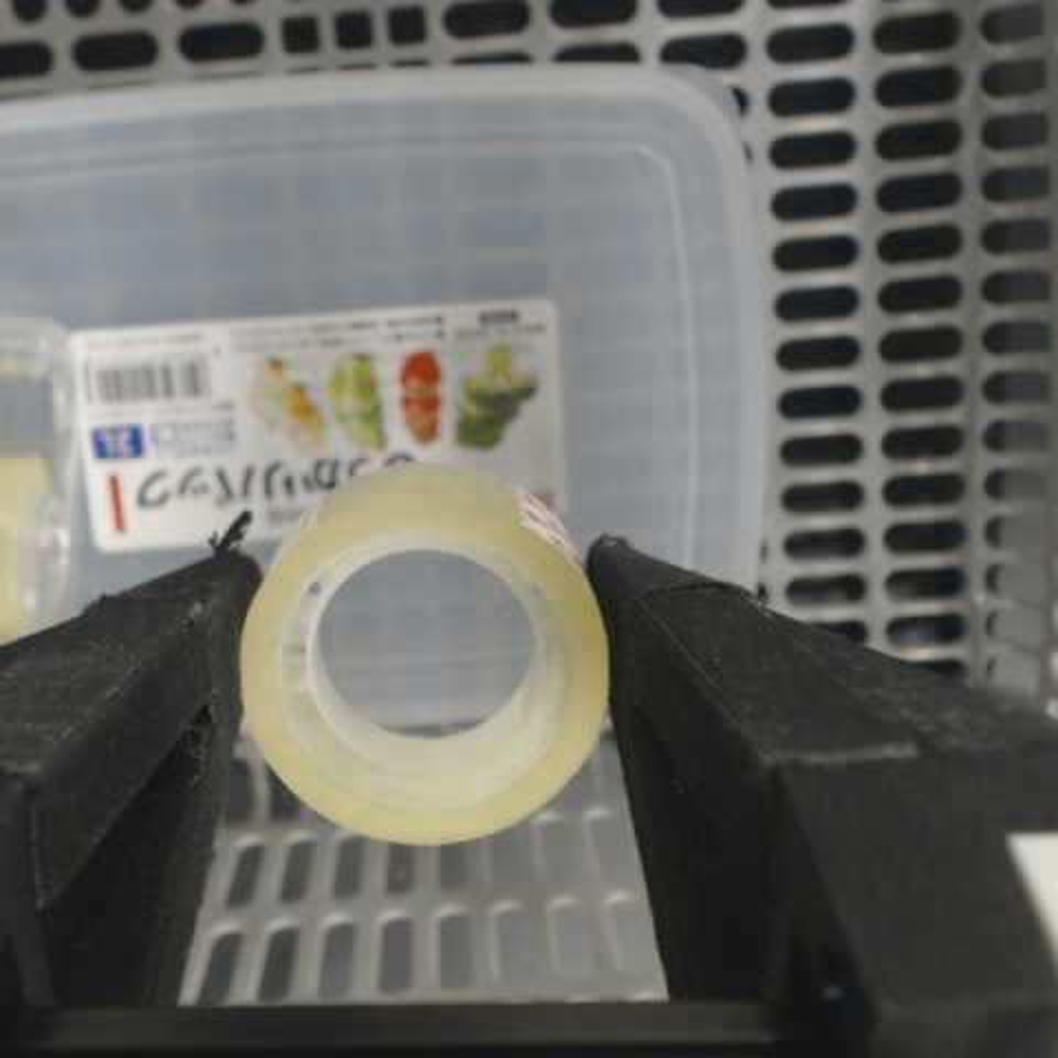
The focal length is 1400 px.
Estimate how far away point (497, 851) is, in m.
0.403
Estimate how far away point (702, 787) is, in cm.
10.4
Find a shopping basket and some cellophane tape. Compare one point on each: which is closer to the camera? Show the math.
Shopping basket: pixel (1006, 331), depth ≈ 40.1 cm
Cellophane tape: pixel (426, 776), depth ≈ 15.3 cm
Depths: 15.3 < 40.1
Answer: cellophane tape
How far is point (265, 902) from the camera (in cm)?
39.7
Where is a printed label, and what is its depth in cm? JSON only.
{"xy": [366, 406], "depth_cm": 32.7}
